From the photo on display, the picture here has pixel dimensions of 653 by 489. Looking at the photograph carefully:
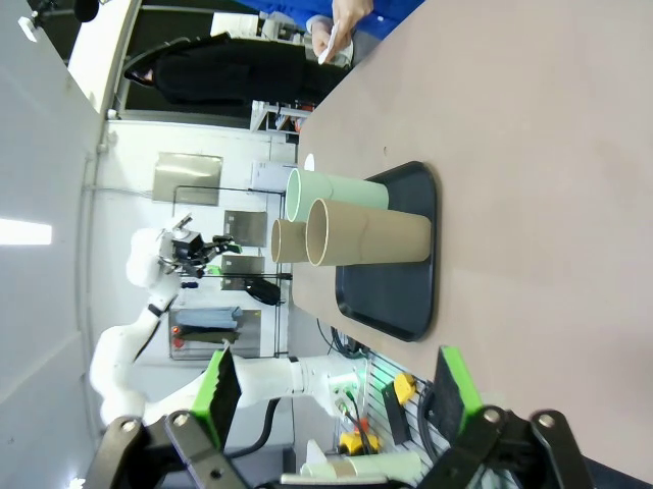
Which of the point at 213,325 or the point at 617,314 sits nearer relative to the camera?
the point at 617,314

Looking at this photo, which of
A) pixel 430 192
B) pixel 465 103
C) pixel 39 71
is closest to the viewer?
pixel 465 103

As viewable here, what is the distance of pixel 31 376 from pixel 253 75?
2.894 meters

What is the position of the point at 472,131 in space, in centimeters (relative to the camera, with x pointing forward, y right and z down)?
(41.4, 17.6, -15.4)

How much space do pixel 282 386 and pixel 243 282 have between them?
11.091ft

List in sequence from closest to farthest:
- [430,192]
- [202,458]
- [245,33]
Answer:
1. [202,458]
2. [430,192]
3. [245,33]

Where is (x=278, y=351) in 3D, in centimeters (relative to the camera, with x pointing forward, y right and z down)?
(439.9, -62.1, 115.8)

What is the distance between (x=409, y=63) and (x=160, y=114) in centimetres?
417.3

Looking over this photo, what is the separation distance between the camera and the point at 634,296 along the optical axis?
8.70 inches

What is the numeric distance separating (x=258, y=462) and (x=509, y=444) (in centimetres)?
516.8

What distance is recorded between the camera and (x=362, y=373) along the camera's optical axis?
96.3 centimetres

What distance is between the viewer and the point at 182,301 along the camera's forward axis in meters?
3.986

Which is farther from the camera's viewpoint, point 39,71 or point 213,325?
point 213,325

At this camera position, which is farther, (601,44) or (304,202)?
(304,202)

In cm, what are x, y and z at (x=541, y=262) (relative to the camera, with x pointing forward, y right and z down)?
(31.9, 20.5, 0.5)

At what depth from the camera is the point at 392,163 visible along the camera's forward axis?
0.605m

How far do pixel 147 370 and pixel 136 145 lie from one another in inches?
104.51

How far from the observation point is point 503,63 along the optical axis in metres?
0.355

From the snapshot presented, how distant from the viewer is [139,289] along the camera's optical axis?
3876mm

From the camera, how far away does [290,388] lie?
95.3 cm

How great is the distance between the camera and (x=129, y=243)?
150.49 inches

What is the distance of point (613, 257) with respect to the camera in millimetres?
242

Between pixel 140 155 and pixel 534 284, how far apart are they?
4400 millimetres
